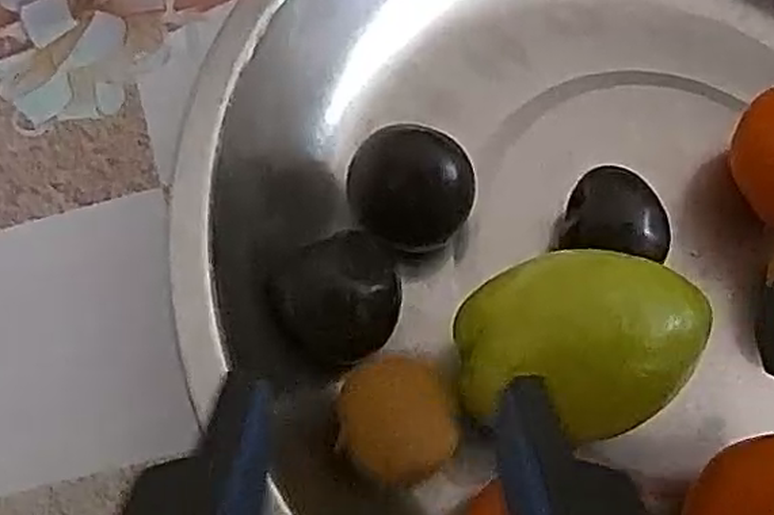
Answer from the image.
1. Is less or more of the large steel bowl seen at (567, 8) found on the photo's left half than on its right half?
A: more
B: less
B
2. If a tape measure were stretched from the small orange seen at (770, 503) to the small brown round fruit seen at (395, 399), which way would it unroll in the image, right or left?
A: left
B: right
A
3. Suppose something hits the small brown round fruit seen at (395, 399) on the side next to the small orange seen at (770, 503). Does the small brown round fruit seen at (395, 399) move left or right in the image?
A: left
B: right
A
